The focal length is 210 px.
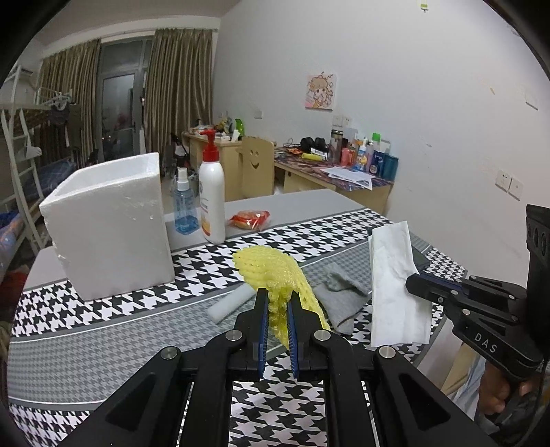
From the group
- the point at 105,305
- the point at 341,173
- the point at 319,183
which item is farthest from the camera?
the point at 341,173

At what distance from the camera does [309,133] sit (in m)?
1.57

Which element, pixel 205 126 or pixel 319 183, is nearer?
pixel 319 183

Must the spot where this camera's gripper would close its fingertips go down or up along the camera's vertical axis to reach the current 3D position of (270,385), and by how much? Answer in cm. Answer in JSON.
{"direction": "down", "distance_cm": 11.3}

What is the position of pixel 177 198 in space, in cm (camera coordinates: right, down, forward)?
(-18.8, -7.7, 36.7)

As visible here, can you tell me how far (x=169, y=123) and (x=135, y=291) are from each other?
3.64 meters

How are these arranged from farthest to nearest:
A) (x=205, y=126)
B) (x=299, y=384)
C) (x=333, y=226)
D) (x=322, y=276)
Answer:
(x=205, y=126) → (x=333, y=226) → (x=322, y=276) → (x=299, y=384)

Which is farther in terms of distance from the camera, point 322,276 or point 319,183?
point 319,183

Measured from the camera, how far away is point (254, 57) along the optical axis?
1822 mm

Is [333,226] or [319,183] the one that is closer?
[333,226]

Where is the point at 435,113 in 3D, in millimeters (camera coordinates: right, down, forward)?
(866, -686, 752)

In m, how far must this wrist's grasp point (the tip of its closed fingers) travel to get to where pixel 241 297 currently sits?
0.16

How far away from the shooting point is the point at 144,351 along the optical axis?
0.599 feet

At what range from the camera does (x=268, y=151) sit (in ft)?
3.54

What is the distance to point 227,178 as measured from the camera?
1.82 metres

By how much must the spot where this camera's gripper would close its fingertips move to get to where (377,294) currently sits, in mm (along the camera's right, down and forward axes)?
(94, 15, 44)

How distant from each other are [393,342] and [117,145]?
13.455 ft

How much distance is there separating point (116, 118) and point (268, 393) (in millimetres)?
4071

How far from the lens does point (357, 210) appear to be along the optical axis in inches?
23.30

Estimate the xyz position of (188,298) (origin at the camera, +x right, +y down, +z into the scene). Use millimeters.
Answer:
(-120, 81, 264)

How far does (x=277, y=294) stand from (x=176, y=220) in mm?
347

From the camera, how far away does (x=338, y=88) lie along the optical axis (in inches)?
47.20

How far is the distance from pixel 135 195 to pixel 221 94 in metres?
3.45

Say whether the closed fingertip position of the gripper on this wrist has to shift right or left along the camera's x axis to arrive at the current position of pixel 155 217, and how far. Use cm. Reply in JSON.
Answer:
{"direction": "left", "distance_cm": 14.6}

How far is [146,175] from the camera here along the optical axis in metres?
0.20

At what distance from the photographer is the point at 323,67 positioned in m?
1.21

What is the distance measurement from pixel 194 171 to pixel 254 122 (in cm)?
94.0
